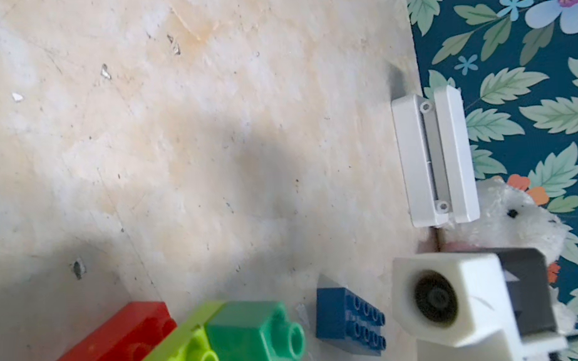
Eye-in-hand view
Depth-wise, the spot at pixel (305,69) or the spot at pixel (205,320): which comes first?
spot at pixel (205,320)

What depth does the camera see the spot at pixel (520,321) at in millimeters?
181

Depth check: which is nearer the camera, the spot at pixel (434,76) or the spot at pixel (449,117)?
spot at pixel (449,117)

